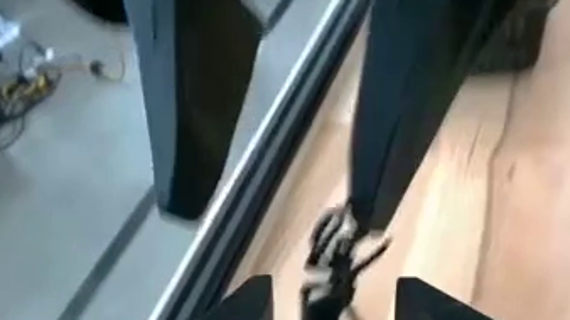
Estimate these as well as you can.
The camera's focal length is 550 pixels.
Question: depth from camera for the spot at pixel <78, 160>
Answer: 209.9 cm

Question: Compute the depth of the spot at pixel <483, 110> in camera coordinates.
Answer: 34.1 cm

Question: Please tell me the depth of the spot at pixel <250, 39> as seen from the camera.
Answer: 16.0 cm

